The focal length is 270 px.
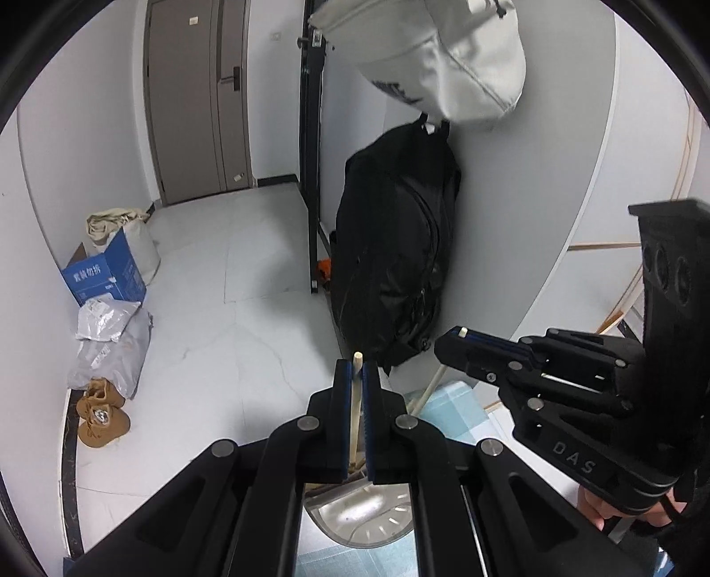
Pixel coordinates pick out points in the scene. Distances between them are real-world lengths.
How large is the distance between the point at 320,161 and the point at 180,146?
4.712 feet

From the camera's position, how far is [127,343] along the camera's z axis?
2.475ft

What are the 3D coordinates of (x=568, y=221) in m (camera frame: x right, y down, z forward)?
(0.237, -0.091, 0.225)

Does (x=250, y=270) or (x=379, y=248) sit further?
(x=250, y=270)

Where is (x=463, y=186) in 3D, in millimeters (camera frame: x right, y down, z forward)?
(172, -186, 381)

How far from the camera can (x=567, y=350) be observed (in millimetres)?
114

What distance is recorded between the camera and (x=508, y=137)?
26.6cm

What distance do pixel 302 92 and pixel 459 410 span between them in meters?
1.980

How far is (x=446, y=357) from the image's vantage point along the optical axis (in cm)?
14.5

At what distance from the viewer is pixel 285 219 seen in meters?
1.660

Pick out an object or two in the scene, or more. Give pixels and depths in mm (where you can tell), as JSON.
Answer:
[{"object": "chopstick", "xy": [355, 413]}, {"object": "metal holder", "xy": [368, 515], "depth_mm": 256}]

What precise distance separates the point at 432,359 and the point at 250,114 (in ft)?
7.088

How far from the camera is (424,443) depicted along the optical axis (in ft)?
0.223

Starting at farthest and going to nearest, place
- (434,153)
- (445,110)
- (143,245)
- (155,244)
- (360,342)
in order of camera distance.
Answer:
(155,244) → (143,245) → (360,342) → (434,153) → (445,110)

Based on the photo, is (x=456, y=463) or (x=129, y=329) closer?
(x=456, y=463)

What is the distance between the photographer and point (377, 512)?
259 millimetres

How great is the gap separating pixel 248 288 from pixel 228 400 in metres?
0.554

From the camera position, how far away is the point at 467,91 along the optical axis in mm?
206
